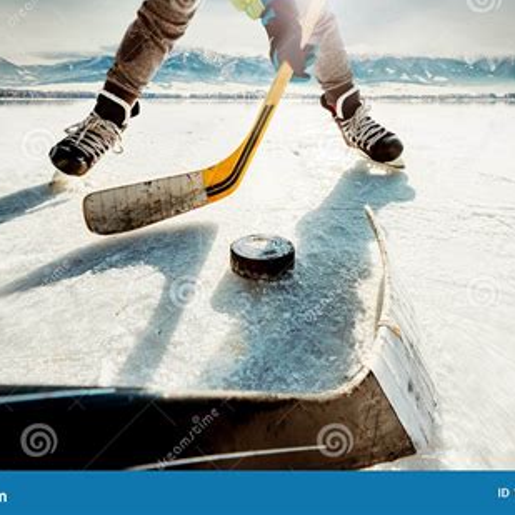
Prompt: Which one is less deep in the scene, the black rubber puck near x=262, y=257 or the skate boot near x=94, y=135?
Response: the black rubber puck

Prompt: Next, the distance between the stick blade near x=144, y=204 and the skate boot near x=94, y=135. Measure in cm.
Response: 33.6 centimetres

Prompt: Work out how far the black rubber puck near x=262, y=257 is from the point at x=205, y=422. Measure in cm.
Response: 29.5 centimetres

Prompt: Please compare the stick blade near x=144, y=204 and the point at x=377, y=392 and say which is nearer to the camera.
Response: the point at x=377, y=392

